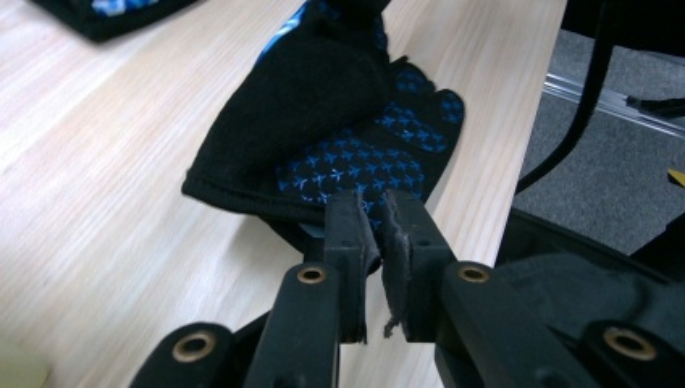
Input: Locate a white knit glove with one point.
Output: Not in this picture.
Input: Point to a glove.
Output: (354, 117)
